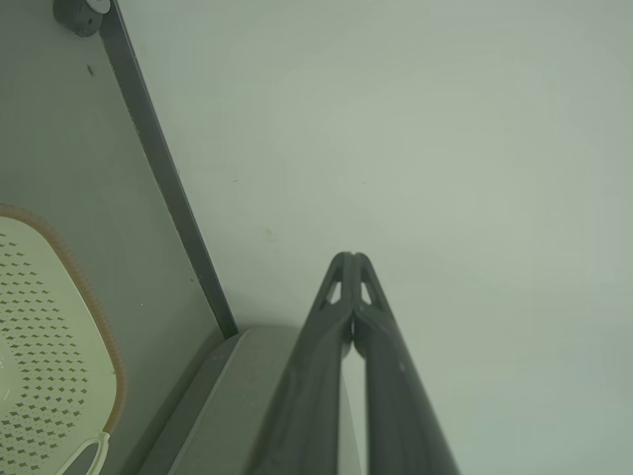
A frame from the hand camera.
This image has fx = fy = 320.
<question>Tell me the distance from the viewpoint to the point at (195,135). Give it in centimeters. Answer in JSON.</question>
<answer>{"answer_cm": 62.2}</answer>
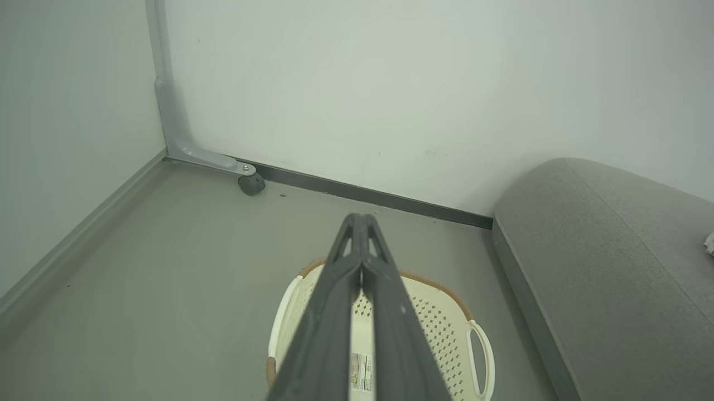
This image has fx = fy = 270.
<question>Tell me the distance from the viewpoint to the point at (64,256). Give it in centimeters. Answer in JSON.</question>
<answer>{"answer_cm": 41.3}</answer>
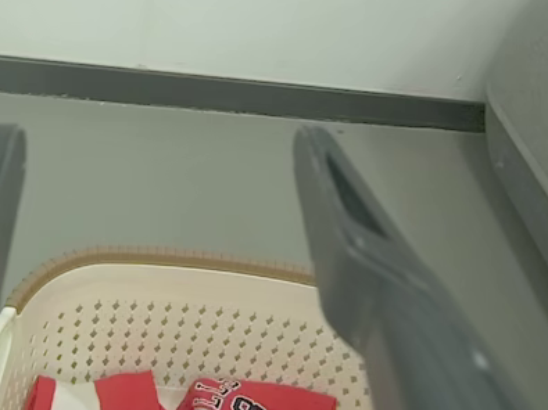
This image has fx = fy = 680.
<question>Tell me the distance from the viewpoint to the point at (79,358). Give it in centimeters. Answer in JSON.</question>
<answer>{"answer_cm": 50.6}</answer>
